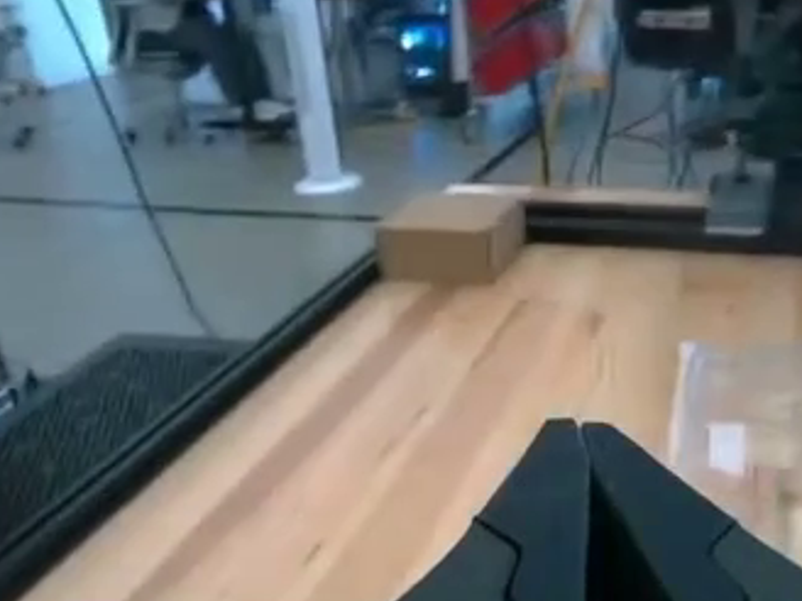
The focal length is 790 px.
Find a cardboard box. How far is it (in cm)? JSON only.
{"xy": [448, 243], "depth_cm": 69.0}
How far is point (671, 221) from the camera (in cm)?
76.8
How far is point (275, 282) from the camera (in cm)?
268.2
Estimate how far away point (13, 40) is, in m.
4.72
